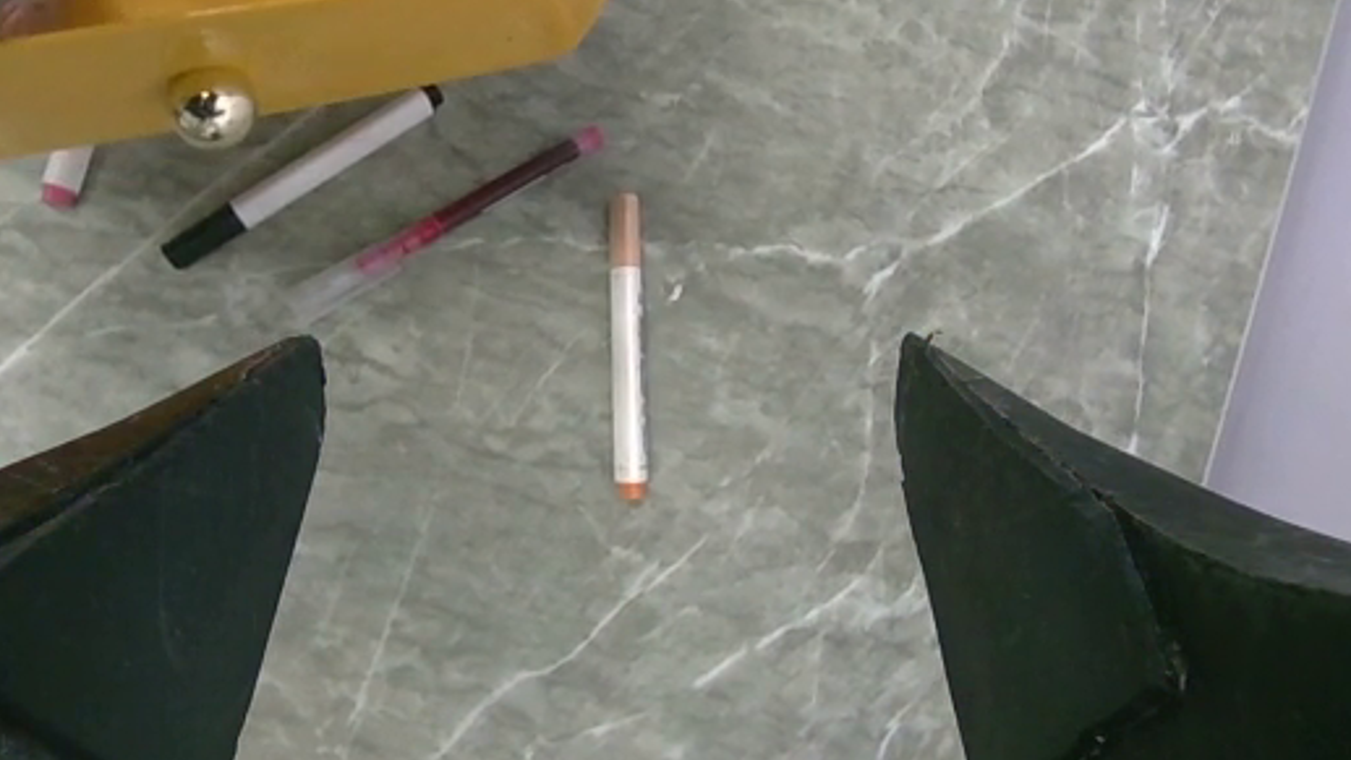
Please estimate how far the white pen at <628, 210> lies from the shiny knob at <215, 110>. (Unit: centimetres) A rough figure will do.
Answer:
I get 19 cm.
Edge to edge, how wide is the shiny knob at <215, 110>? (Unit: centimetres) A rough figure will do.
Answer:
That'd be about 2 cm.
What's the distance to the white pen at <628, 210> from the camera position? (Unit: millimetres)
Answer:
Close to 428 mm.
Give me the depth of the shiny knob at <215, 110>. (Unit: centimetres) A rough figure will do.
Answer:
The depth is 27 cm.
